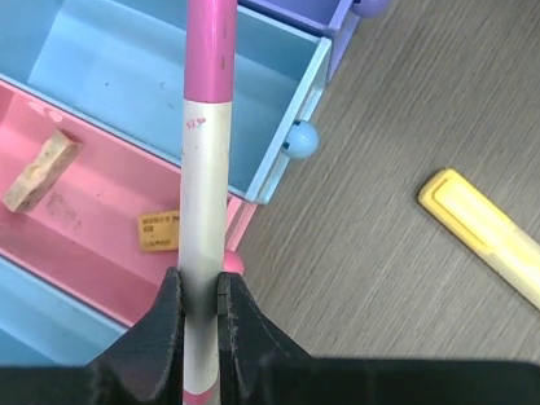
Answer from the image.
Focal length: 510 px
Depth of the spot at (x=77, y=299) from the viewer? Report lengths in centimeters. about 22.2 cm
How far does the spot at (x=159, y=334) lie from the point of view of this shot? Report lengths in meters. about 0.094 m
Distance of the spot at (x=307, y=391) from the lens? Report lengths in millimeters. about 34 mm
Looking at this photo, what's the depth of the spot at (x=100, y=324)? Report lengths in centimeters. about 29.2 cm
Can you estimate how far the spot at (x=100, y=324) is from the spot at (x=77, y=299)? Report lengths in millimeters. about 77 mm
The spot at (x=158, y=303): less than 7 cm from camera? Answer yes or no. no
